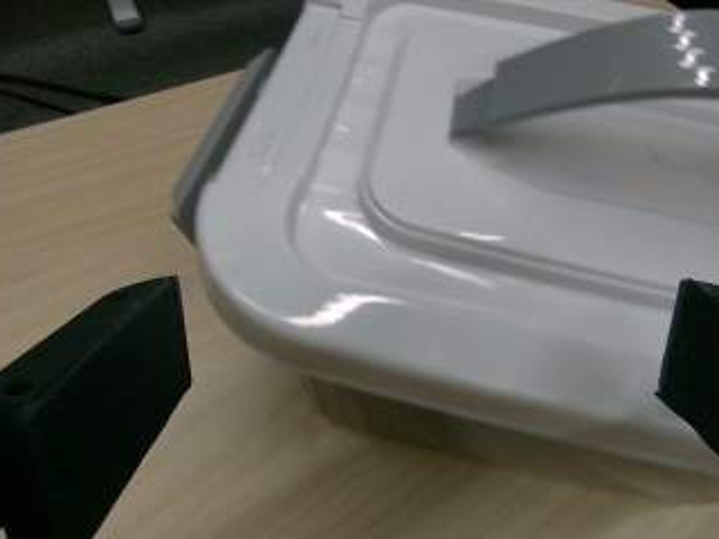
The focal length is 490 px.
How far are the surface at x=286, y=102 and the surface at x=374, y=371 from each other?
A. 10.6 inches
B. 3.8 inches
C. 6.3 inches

B

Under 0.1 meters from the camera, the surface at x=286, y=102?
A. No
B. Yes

A

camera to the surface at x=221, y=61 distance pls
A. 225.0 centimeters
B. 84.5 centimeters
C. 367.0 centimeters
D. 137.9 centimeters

D

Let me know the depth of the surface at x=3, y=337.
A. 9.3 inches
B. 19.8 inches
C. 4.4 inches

A

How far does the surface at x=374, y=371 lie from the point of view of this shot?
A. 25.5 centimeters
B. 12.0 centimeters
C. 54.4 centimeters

B

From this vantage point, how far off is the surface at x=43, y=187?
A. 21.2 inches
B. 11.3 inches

B

